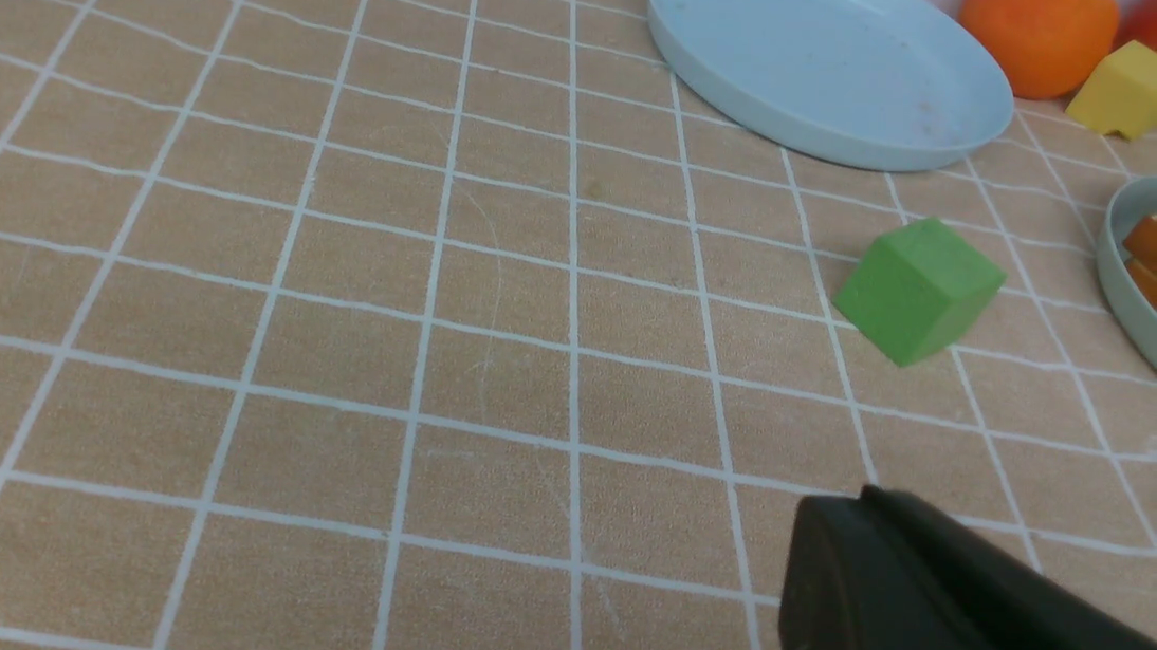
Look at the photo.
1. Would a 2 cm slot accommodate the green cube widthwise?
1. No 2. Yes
1
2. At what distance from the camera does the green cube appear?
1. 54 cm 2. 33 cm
2
